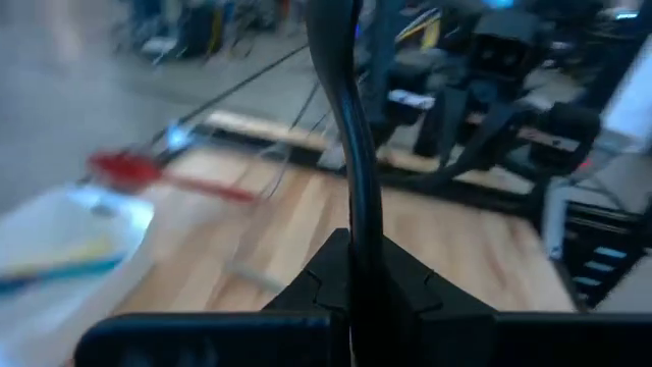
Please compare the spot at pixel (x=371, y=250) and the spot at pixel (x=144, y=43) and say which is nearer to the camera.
spot at pixel (x=371, y=250)
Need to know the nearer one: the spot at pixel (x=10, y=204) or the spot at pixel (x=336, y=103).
spot at pixel (x=336, y=103)
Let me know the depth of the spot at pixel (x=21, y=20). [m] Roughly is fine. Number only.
3.8
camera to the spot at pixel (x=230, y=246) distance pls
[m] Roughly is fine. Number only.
0.5
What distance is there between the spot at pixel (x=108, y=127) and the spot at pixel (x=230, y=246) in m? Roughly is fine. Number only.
2.5
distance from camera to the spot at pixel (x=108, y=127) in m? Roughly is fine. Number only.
2.4
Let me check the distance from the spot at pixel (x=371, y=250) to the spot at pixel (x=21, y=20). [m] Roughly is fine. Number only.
5.5
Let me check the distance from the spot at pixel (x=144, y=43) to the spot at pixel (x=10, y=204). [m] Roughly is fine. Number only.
2.8
